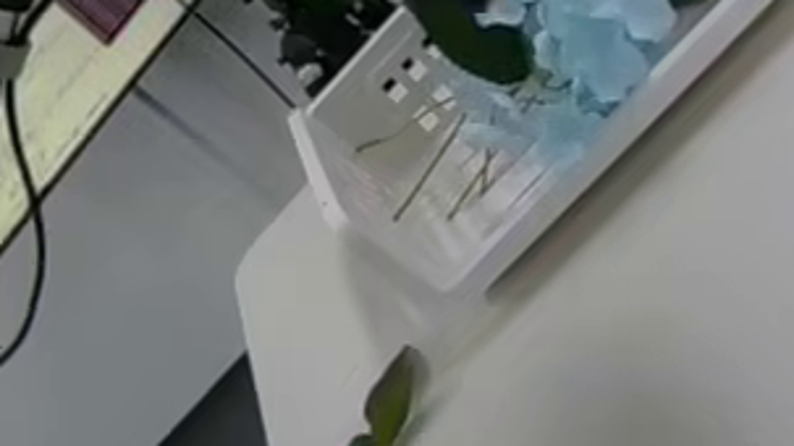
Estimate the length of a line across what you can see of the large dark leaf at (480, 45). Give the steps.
Actual size ≈ 8.2 cm
Opposite edges: (415, 14), (531, 70)
Size in the image = sqrt((531 - 415)^2 + (70 - 14)^2) = 129 px
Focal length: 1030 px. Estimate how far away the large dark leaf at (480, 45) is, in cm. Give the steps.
Depth = focal length * actual size / size in the image = 1030 * 8.2 / 129 = 65.5 cm
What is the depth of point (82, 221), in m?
2.52
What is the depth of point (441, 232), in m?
0.80
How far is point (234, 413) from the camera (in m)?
2.66
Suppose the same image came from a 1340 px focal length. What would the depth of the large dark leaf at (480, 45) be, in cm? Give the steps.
Depth = focal length * actual size / size in the image = 1340 * 8.2 / 129 = 85.2 cm
